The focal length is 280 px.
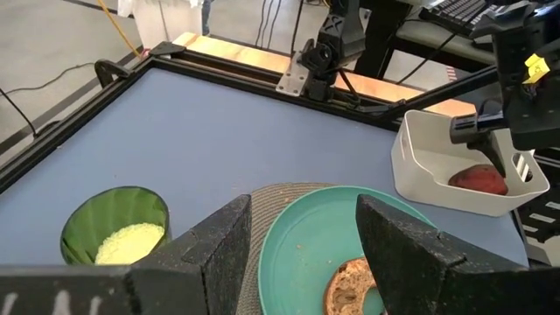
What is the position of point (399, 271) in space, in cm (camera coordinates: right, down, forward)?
(3.2, 3.1, 7.7)

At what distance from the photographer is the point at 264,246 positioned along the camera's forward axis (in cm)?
33.8

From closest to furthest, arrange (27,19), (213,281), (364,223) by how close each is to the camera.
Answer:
1. (213,281)
2. (364,223)
3. (27,19)

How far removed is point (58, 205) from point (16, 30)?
2.83 metres

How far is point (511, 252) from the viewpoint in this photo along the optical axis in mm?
397

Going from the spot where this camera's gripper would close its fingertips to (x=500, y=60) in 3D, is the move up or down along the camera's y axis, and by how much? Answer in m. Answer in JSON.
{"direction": "up", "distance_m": 0.133}

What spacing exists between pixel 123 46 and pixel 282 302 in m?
2.54

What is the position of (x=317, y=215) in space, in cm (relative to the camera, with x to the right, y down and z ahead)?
(4.9, 7.7, 39.7)

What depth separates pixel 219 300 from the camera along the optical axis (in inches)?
2.59

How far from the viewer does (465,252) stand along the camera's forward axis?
0.203 ft

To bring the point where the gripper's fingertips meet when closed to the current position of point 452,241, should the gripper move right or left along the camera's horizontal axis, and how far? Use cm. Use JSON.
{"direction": "right", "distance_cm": 3.1}

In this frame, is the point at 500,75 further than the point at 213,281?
Yes

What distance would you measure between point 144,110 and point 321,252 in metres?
0.41

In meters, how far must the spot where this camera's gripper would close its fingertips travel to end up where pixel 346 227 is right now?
0.30

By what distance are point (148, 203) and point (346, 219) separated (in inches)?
10.15

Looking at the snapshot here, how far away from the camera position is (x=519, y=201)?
16.02 inches

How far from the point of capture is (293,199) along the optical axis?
0.42 metres

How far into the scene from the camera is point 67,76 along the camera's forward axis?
6.332 ft

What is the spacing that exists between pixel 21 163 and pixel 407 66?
877 mm

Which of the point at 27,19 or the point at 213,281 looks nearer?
the point at 213,281

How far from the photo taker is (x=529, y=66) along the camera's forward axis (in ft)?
1.01

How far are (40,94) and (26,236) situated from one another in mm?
1964

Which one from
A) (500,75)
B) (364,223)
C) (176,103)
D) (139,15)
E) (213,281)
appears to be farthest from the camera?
(139,15)

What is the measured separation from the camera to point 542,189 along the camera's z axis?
40.6cm

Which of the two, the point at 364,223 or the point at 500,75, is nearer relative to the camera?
the point at 364,223

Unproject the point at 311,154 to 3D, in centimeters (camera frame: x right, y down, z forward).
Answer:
(5.1, -1.1, 49.3)

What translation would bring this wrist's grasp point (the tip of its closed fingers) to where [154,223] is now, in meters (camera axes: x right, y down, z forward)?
(-0.150, 0.050, 0.200)
